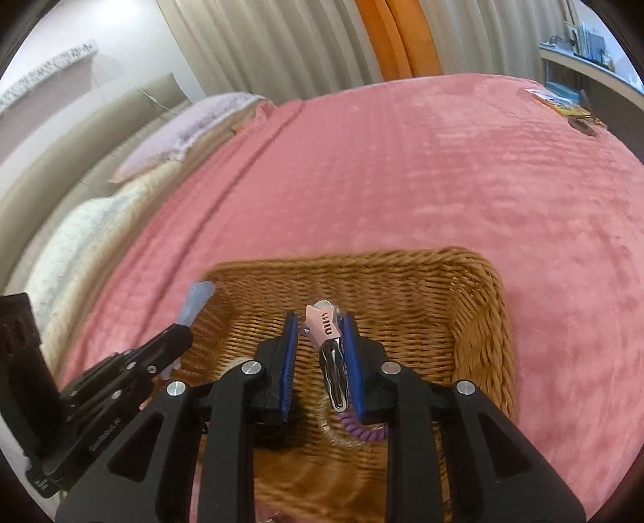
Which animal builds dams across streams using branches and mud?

The beaver

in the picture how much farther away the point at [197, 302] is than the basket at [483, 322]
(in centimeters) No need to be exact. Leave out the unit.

2

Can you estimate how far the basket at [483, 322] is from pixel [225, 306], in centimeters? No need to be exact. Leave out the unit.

25

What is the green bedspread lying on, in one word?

Bed (the bedspread is pink, not green).

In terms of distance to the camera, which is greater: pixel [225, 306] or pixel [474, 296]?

pixel [225, 306]

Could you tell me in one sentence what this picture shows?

A black gripper with blue-lined fingers holds a small pink and metal item above a woven basket on a bed with a pink cover.

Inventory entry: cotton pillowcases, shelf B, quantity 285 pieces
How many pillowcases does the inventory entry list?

285 pieces

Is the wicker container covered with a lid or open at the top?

It is open at the top.

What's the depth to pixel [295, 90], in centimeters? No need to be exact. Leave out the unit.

149

